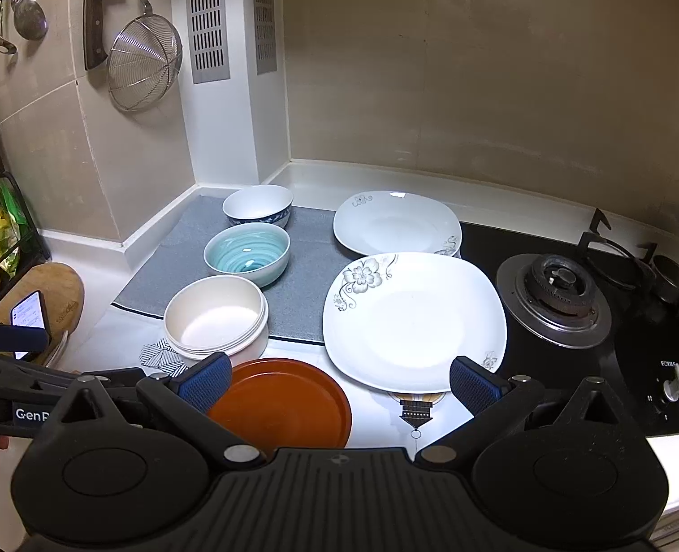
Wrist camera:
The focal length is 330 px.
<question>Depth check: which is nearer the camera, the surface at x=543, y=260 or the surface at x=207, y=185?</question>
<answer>The surface at x=543, y=260.</answer>
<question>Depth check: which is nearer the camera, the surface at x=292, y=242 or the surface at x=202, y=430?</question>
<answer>The surface at x=202, y=430.</answer>
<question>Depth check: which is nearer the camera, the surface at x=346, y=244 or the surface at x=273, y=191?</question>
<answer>The surface at x=346, y=244.</answer>
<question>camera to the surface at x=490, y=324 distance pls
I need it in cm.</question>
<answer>35.9cm.</answer>
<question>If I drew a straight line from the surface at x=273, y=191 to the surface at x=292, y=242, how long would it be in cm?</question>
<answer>10.6cm.</answer>
